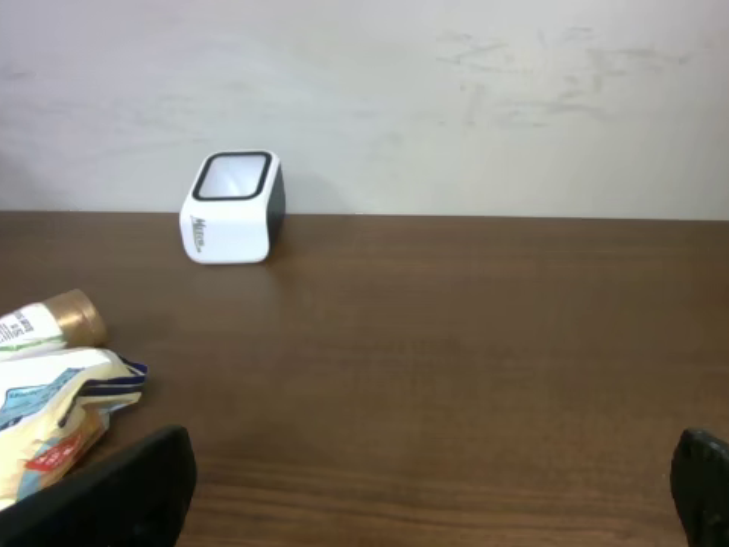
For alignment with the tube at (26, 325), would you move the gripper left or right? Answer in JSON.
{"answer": "left"}

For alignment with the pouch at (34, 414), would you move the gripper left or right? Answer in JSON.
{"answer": "left"}

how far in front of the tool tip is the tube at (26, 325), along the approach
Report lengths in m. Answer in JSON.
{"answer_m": 0.234}

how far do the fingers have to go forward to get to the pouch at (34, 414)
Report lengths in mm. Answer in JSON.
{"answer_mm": 125}

